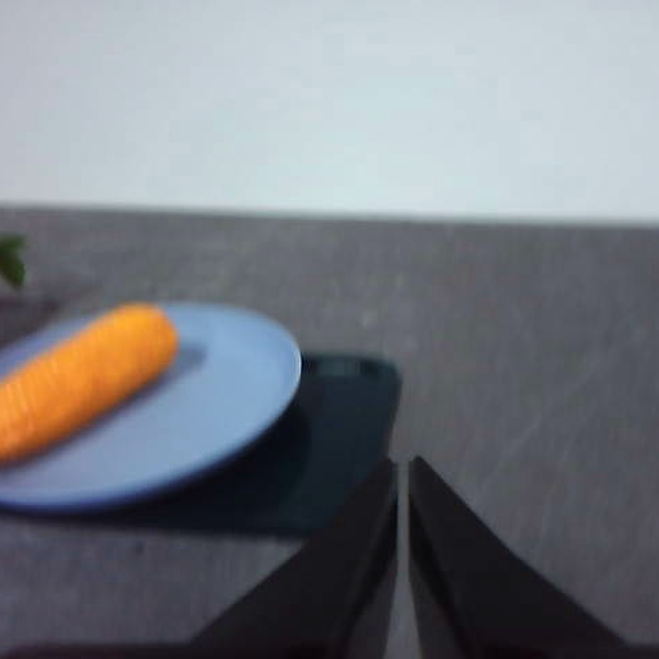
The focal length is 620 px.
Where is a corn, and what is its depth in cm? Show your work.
Location: (70, 382)
Opposite edges: (42, 354), (87, 424)
Size in pixels = √((87 − 42)² + (424 − 354)²) = 83 px
Real size ≈ 4.6 cm
Distance from the camera = focal length × real size / size in pixels = 620 × 4.6 / 83 = 34.4 cm
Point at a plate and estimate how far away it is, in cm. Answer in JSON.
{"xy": [223, 398], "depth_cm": 38.6}
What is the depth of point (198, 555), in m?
0.29
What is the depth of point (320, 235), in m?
0.68
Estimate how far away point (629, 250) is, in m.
0.63
